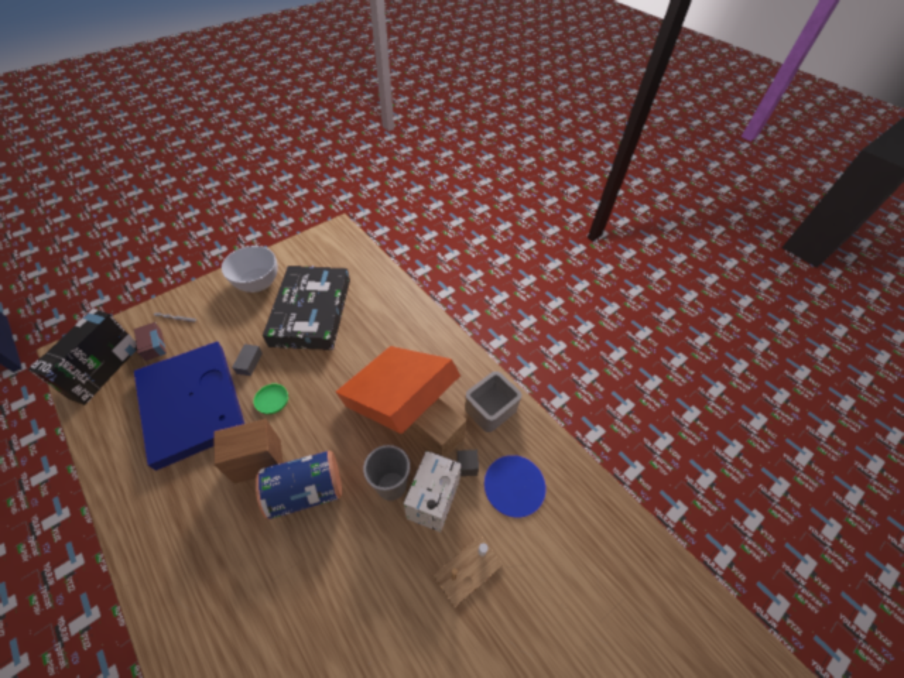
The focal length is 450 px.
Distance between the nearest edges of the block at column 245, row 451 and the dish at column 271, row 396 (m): 0.053 m
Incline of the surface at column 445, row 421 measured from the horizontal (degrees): 0 deg
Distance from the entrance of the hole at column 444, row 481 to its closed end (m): 0.006 m
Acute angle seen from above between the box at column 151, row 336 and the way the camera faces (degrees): 31 deg
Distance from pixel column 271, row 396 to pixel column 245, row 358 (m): 0.092 m
